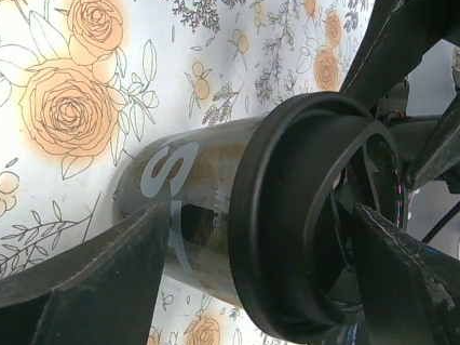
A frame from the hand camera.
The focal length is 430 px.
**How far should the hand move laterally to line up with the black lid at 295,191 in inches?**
0.4 in to the right

